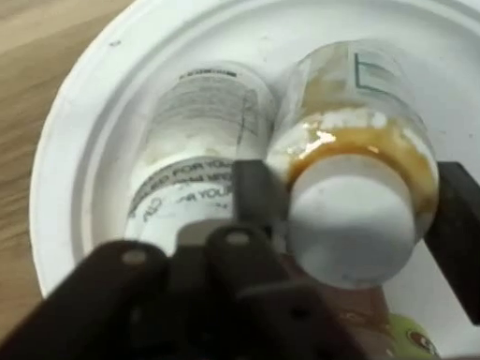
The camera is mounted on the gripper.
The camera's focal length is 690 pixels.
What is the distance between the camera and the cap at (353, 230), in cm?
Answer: Roughly 15.2 centimetres.
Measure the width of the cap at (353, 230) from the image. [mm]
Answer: 27 millimetres wide.
